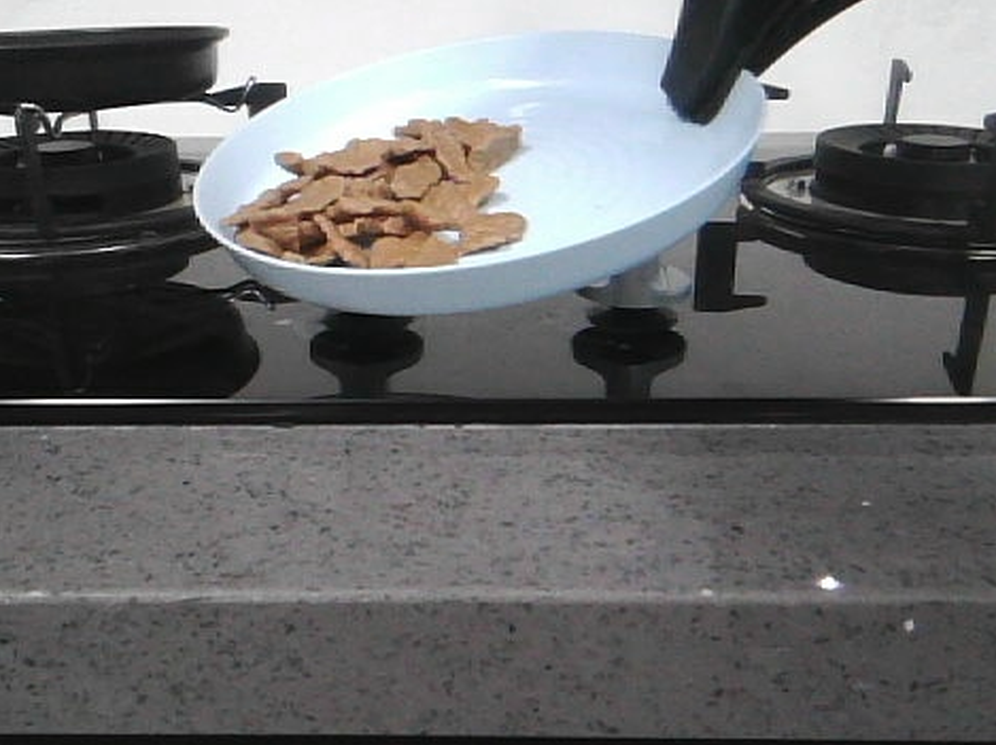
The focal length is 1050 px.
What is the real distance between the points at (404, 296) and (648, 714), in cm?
12.2
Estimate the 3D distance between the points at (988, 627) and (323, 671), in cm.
15.0
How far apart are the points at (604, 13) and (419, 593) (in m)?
0.625
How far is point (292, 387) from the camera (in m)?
0.869
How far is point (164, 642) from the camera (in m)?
0.239
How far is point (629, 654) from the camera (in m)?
0.237
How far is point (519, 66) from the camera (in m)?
0.412
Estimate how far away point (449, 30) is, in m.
0.760
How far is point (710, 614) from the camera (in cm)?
23.3
